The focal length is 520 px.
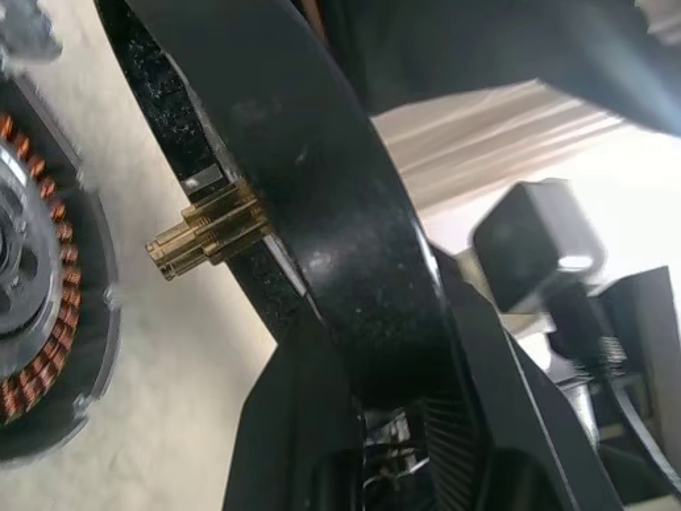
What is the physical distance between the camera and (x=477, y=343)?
0.231ft

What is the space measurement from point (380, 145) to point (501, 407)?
34mm

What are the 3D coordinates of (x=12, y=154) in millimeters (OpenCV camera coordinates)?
(-84, -26, 127)

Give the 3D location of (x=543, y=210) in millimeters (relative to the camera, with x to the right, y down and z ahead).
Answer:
(74, -17, 191)

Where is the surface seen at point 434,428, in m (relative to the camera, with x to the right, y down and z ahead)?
(0.013, 0.025, 0.075)

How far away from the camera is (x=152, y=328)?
0.709 feet

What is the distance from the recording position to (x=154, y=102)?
0.469 feet

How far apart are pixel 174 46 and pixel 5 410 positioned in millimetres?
96

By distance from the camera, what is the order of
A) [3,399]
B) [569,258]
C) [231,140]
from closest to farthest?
[231,140] < [3,399] < [569,258]

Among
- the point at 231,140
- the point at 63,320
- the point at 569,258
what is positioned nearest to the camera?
the point at 231,140

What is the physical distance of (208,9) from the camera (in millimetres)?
63

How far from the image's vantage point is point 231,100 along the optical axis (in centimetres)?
5.8

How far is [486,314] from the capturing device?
77 millimetres

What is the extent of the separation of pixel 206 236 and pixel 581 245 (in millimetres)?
144

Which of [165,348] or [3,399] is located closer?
[3,399]

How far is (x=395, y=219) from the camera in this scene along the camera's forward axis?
60 millimetres

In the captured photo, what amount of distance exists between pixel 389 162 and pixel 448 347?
0.03 meters

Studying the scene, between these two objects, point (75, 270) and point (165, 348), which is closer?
point (75, 270)

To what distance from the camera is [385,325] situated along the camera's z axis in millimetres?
63

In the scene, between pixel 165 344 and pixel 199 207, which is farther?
pixel 165 344

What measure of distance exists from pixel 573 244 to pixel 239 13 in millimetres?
165

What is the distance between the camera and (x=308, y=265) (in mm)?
59
